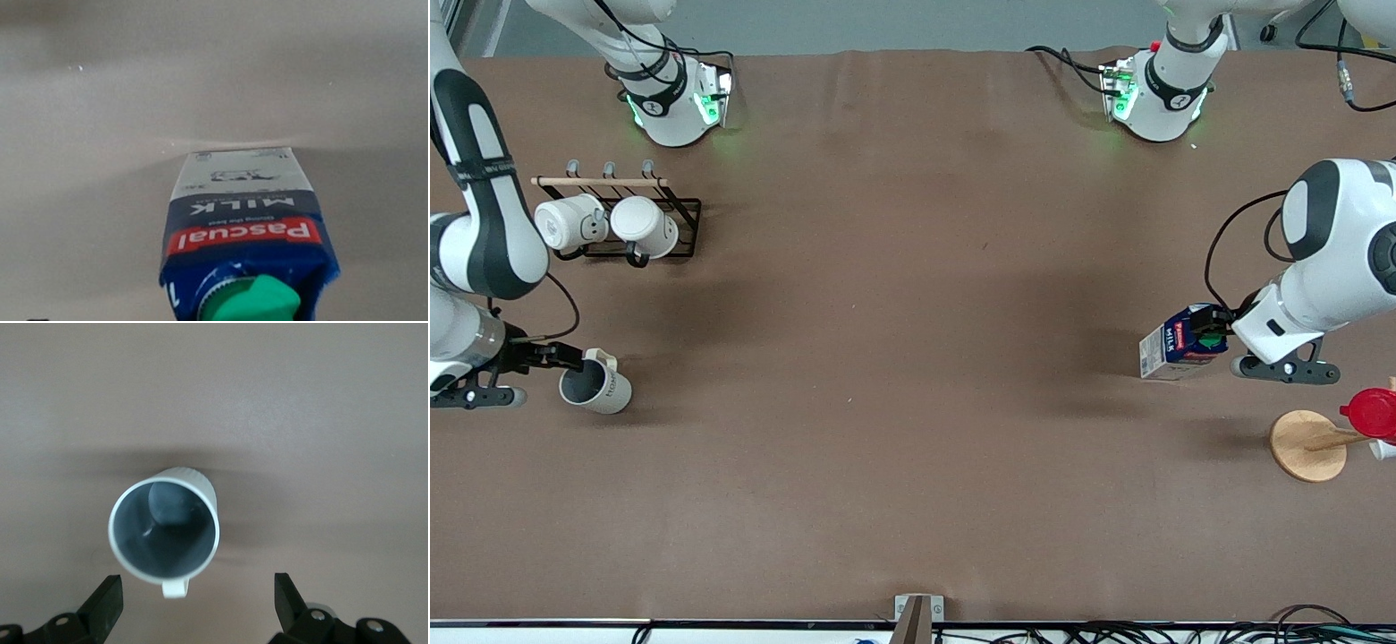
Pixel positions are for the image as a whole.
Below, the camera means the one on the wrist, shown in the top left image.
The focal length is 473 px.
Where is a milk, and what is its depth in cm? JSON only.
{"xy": [245, 307], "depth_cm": 15.3}
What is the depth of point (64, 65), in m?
0.326
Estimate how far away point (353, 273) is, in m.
0.366
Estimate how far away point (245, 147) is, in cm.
34.1
